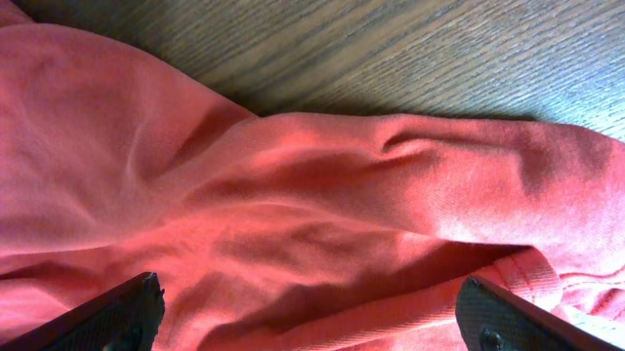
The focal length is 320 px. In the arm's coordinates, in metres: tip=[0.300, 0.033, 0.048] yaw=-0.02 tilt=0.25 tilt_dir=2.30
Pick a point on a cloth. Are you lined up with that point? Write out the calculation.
Cloth: at (313, 222)
Spot straight below the gripper: (330, 220)
Error right in the picture ~ -0.008 m
Error up in the picture ~ -0.002 m
Picture right, in the arm's axes = (cos(yaw), sin(yaw)) = (cos(-0.02), sin(-0.02)) = (1.000, -0.020)
Picture up, in the arm's axes = (-sin(yaw), cos(yaw)) = (0.020, 1.000)
Move = error right * picture right + error up * picture up = -0.008 * (1.000, -0.020) + (-0.002) * (0.020, 1.000) = (-0.008, -0.002) m
Goal = tip + move = (0.300, 0.033) + (-0.008, -0.002) = (0.292, 0.031) m
Length of the move = sqrt((-0.008)**2 + (-0.002)**2) = 0.008 m
Lined up (within 0.02 m)? 0.008 < 0.02, so yes
